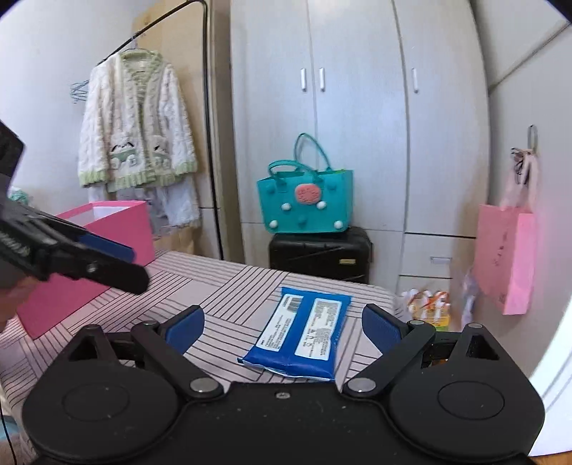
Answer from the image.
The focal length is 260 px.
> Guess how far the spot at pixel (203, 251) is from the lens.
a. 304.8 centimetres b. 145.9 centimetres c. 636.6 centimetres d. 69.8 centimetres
b
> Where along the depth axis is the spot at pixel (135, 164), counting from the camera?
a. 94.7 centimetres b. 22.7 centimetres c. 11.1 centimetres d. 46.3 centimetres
a
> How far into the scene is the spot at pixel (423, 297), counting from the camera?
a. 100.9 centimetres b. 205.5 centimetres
a
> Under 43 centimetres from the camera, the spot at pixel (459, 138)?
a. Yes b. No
b
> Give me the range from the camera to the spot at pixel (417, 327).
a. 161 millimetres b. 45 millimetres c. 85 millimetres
c
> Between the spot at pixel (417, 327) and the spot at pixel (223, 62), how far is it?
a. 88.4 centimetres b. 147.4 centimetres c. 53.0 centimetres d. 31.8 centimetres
b
